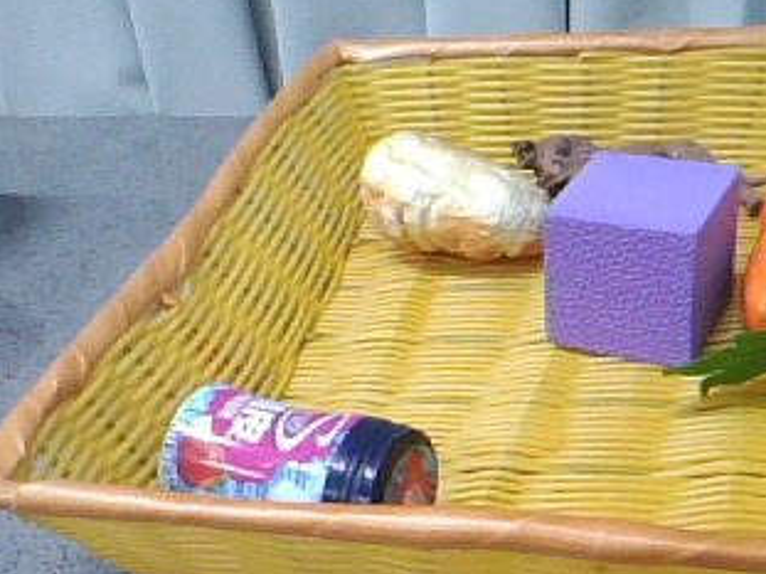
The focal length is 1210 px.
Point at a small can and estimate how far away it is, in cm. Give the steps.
Pixel: (235, 442)
Endpoints: (169, 432), (437, 468)
Apparent size = sqrt((437 - 169)^2 + (468 - 432)^2) = 270 px
Physical size: about 8.4 cm
Distance = focal length * physical size / apparent size = 1210 * 8.4 / 270 = 37.6 cm
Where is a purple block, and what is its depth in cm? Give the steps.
Pixel: (641, 230)
Endpoints: (626, 357), (649, 156)
Apparent size = sqrt((649 - 626)^2 + (357 - 156)^2) = 202 px
Physical size: about 8.1 cm
Distance = focal length * physical size / apparent size = 1210 * 8.1 / 202 = 48.5 cm
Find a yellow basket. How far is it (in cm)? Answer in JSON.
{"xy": [607, 496], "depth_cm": 40.9}
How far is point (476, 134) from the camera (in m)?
0.62
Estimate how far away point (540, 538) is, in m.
0.30
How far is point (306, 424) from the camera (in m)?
0.37
